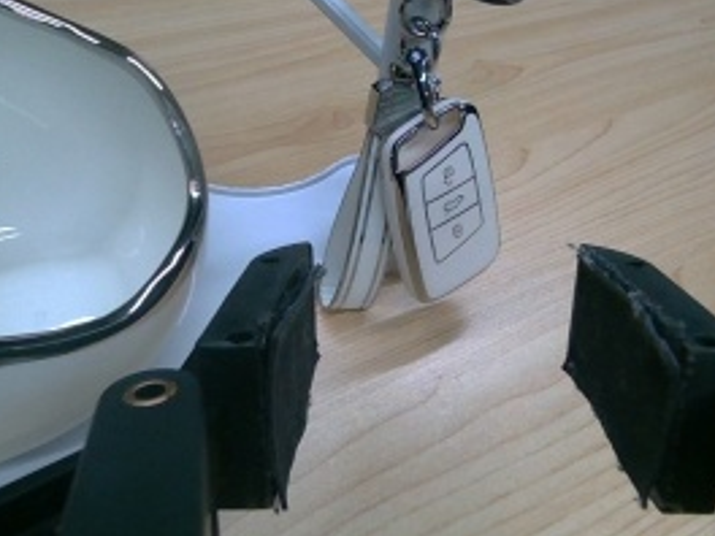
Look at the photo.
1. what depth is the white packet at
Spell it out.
No white packet in this image.
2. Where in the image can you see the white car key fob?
(x=437, y=198)
